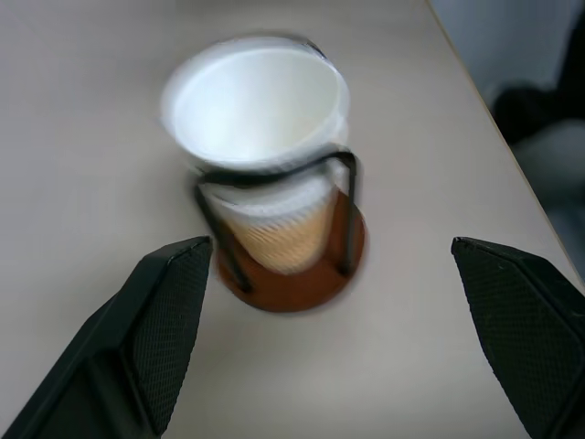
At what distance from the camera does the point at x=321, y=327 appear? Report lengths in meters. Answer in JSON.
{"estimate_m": 0.221}
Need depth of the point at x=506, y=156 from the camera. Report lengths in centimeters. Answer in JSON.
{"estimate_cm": 27.8}
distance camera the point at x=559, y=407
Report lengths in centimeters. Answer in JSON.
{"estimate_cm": 6.2}
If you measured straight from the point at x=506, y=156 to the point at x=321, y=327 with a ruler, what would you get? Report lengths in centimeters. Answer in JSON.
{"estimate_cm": 19.9}
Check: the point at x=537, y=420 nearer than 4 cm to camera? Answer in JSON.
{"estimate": false}
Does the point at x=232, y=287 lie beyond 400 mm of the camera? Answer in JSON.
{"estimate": false}
